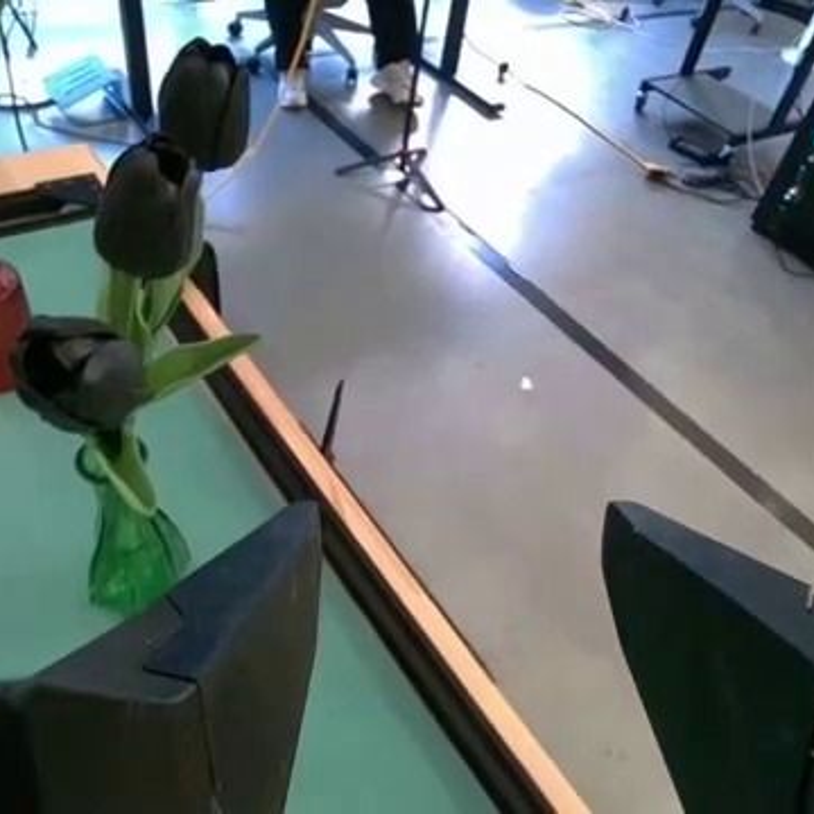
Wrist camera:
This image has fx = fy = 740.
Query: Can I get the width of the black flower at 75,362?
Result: around 1.3 inches
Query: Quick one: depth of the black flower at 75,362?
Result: around 7.6 inches
